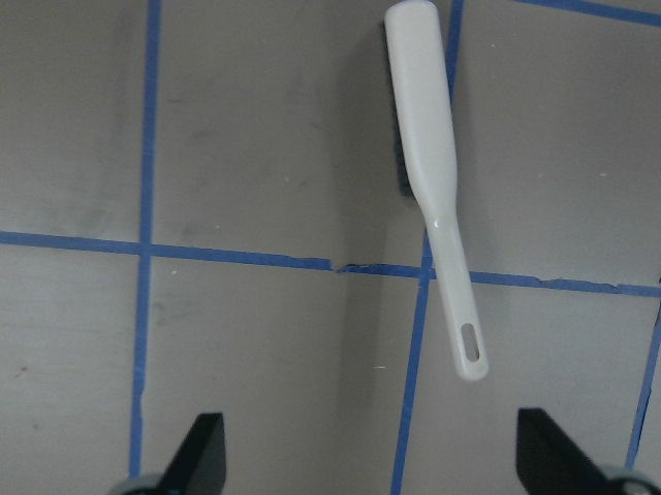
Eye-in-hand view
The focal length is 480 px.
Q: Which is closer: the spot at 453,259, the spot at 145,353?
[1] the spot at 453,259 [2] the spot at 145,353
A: 1
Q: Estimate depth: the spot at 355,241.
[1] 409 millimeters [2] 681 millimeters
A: 1
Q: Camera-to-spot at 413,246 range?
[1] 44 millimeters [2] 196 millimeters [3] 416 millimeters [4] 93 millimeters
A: 3
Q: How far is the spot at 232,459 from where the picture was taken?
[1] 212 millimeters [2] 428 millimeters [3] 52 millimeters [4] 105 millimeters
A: 2
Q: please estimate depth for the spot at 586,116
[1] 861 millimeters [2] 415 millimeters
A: 2
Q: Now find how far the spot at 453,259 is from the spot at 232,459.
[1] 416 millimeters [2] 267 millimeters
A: 2
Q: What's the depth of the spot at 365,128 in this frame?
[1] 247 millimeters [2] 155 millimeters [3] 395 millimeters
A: 3
